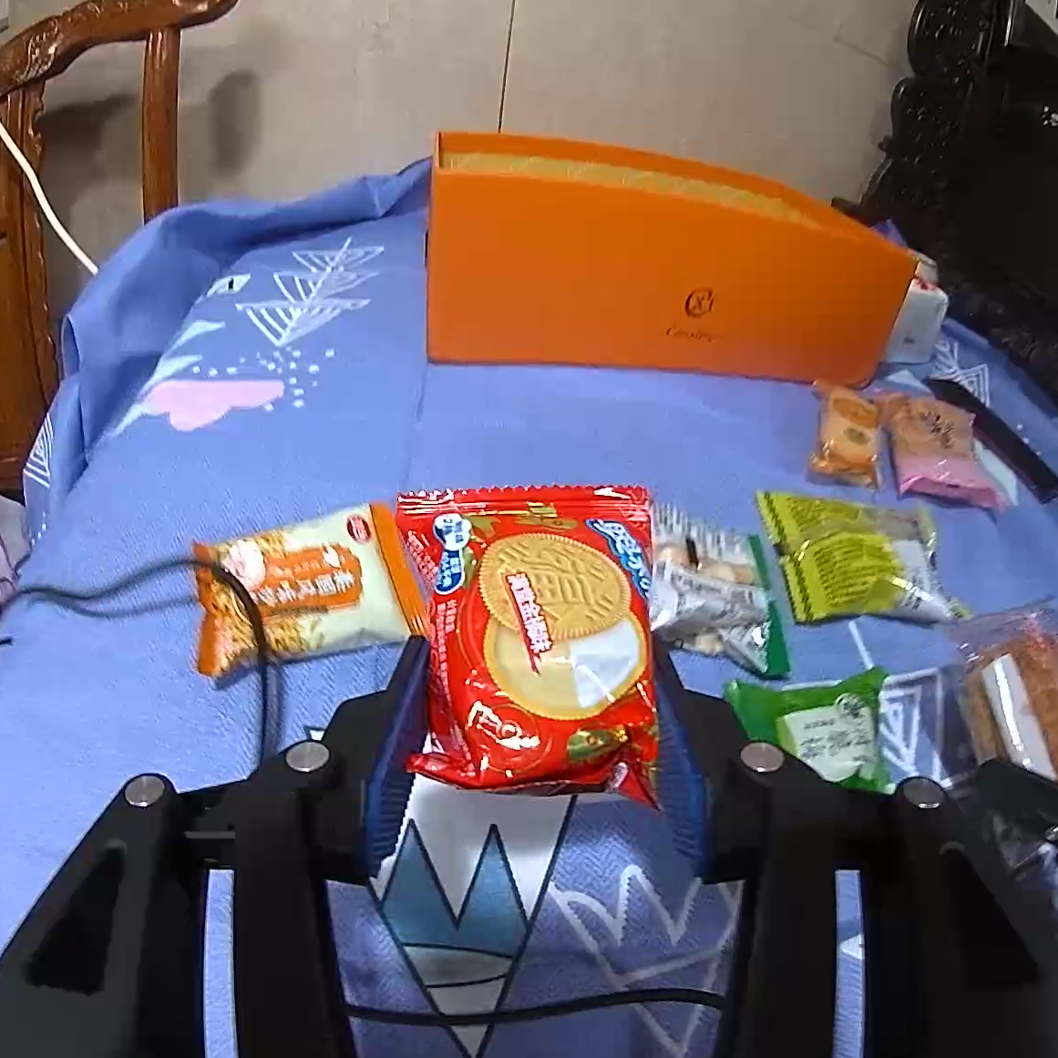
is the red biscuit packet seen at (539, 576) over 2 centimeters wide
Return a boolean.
true
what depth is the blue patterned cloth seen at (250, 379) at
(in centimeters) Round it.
The blue patterned cloth seen at (250, 379) sits about 30 centimeters away.
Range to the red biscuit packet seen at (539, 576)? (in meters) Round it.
0.12 meters or so.
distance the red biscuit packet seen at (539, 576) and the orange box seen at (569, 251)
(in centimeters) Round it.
Roughly 23 centimeters.
